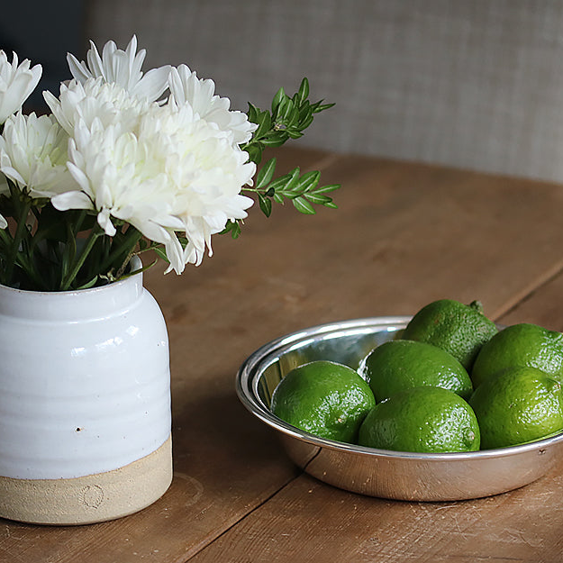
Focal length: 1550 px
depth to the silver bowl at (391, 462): 32.5 in
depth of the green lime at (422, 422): 32.6 in
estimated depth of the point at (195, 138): 29.8 in
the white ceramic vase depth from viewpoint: 31.6 in
